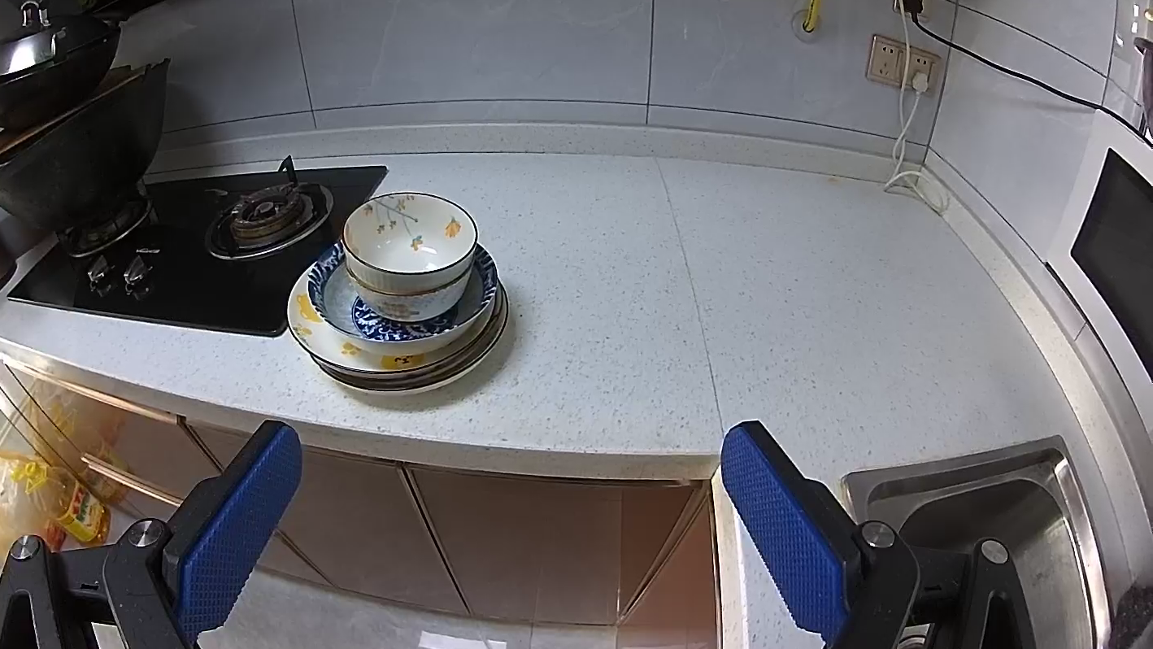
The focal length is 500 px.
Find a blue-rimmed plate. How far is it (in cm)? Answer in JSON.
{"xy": [332, 294], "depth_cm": 45.0}
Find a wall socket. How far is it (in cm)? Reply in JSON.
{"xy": [884, 52], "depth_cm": 61.4}
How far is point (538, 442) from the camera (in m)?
0.397
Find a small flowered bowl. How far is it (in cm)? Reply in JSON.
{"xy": [405, 243], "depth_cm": 48.5}
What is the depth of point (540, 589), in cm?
70.3
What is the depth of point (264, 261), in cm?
61.6
